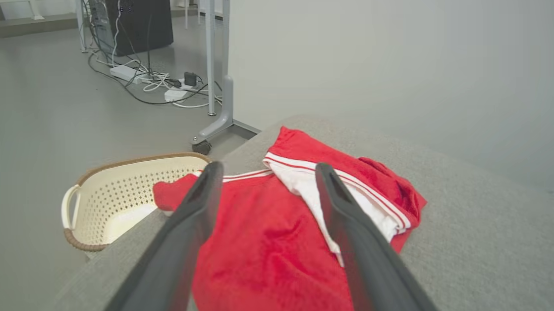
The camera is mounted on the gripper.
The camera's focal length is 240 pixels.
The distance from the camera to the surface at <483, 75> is 517 mm.
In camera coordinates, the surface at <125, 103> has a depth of 1194 mm.
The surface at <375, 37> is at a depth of 589 mm.
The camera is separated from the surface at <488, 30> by 476 mm.
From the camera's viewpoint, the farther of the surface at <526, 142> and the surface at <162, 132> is the surface at <162, 132>.
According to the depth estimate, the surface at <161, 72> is 1470 mm from the camera.
